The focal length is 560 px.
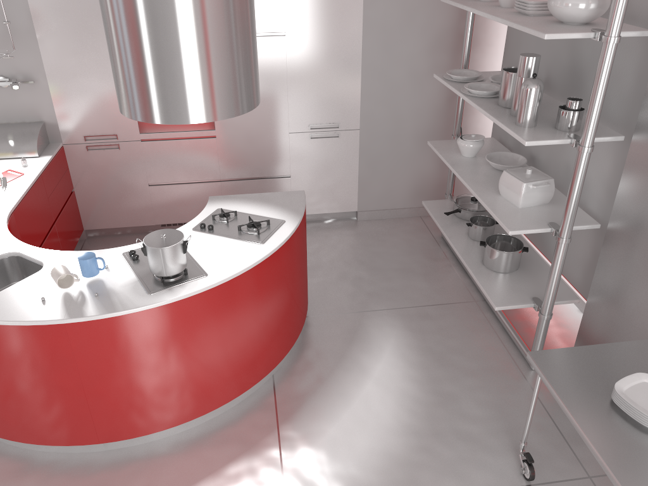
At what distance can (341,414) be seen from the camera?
3.13 metres

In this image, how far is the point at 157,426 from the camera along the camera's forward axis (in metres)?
2.89

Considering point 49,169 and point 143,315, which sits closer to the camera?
point 143,315

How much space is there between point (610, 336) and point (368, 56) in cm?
272

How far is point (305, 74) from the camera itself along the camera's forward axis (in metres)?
4.46

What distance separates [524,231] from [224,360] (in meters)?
1.75

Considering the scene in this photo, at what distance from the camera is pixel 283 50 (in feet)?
14.3

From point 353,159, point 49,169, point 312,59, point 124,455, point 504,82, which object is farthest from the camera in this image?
point 353,159

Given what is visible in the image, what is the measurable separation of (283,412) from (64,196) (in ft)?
8.37

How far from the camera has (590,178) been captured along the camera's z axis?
326 centimetres

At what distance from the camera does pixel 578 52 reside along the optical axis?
3277mm

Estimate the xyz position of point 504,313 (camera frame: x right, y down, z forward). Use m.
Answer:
(1.23, 0.48, 3.83)

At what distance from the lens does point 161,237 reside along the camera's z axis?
8.76 ft

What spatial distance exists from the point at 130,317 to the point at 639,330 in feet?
8.15

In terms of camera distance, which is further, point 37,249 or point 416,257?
point 416,257

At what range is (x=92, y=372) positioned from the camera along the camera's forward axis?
2.62m

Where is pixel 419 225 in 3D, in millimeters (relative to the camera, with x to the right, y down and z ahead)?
(862, -157, 5077)

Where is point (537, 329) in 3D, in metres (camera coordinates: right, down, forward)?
(1.26, 0.51, 3.31)

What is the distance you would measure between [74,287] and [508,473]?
231 centimetres

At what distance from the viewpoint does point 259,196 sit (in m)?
3.55

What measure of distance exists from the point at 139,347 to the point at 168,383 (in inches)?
11.1

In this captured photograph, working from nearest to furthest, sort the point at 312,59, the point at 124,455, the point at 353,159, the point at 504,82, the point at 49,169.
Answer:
1. the point at 124,455
2. the point at 504,82
3. the point at 49,169
4. the point at 312,59
5. the point at 353,159

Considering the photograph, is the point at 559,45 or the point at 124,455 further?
the point at 559,45
